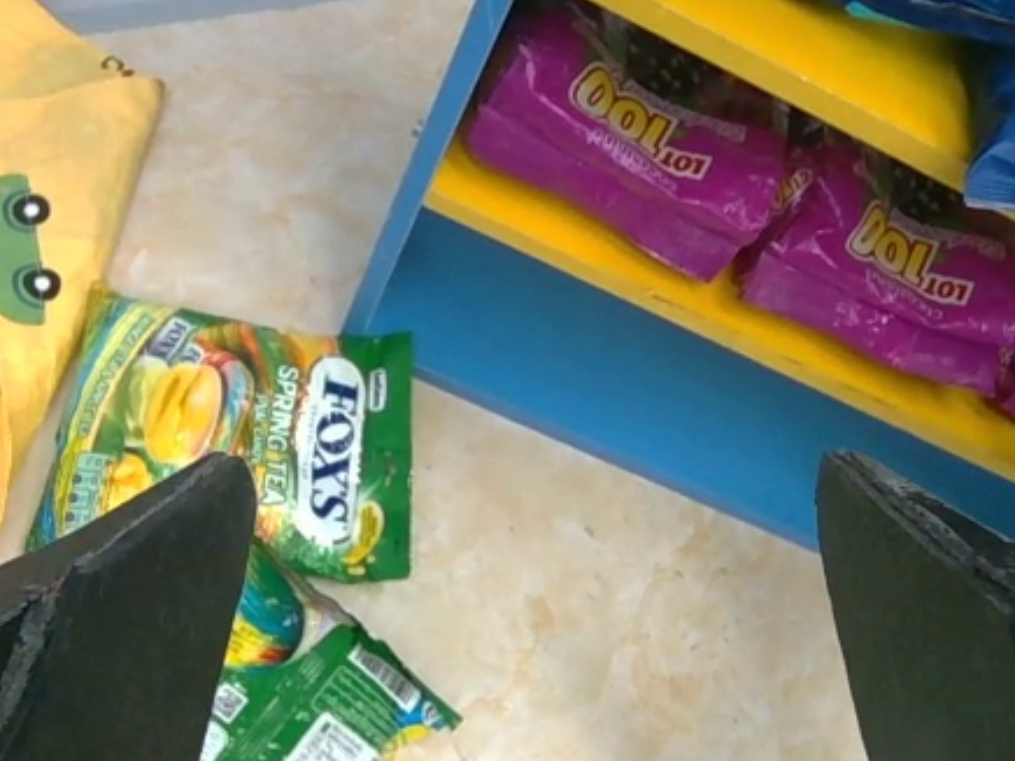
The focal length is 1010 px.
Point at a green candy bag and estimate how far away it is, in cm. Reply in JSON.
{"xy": [199, 382], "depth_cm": 47.6}
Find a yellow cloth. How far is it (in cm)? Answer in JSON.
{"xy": [61, 129], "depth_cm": 54.2}
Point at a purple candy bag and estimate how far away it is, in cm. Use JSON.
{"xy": [911, 285], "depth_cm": 45.7}
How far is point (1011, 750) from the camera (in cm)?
8.9
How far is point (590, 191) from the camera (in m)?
0.436
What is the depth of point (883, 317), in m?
0.460
